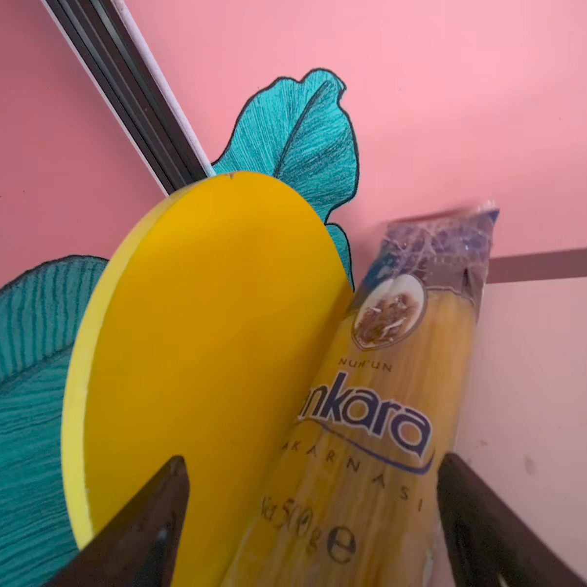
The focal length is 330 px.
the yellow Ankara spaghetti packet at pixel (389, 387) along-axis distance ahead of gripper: 5.2 centimeters
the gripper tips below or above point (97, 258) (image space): Below
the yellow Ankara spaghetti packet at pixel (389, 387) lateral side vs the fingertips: Right
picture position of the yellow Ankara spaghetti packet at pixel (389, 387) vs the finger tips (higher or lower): Higher
